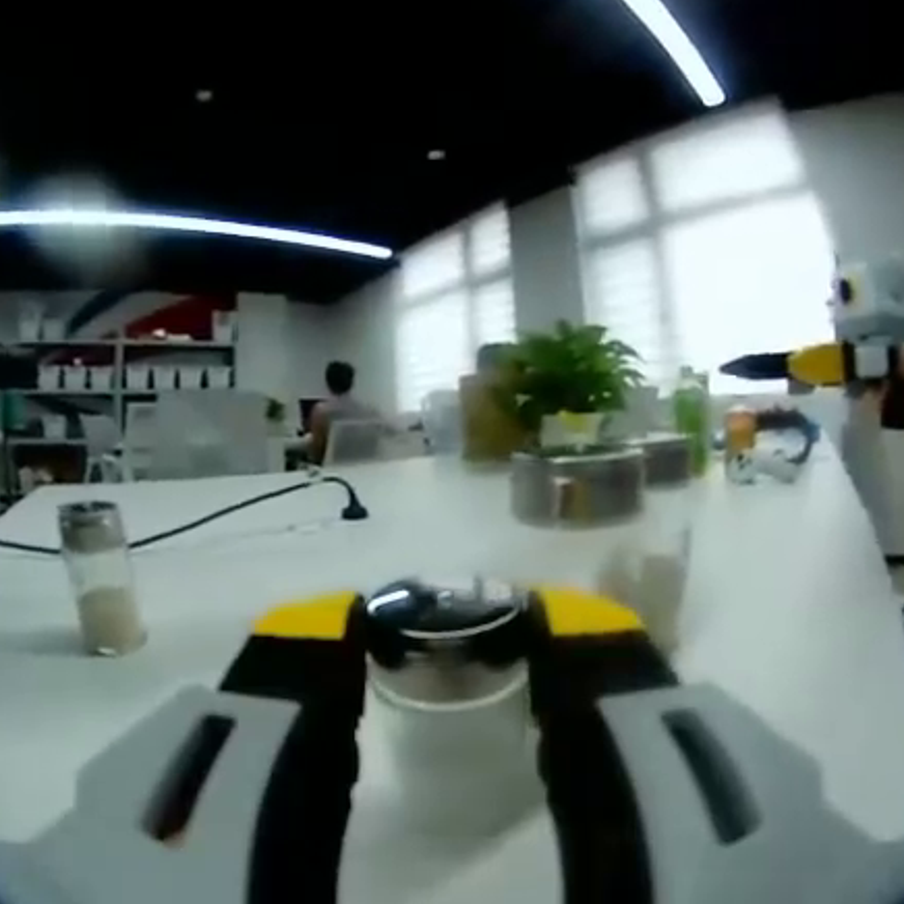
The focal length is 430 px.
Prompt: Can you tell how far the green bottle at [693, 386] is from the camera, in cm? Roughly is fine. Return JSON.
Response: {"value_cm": 74}

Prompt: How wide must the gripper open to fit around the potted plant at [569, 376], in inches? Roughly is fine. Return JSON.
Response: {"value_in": 11}

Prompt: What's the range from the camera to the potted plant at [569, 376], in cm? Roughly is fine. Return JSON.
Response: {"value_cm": 102}

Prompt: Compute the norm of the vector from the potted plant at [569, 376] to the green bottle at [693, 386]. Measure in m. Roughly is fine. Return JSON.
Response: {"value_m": 0.33}

